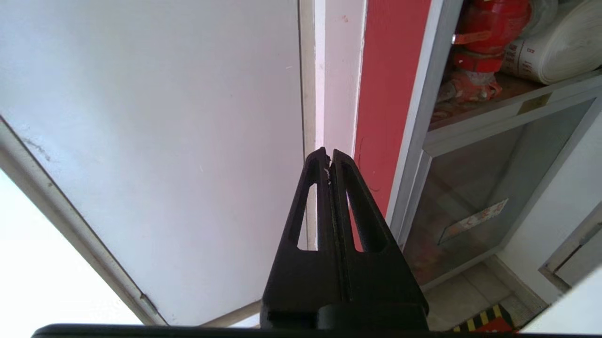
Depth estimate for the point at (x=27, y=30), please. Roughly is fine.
423mm
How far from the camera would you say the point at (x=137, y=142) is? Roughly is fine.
580mm
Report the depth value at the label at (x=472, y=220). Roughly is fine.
947mm
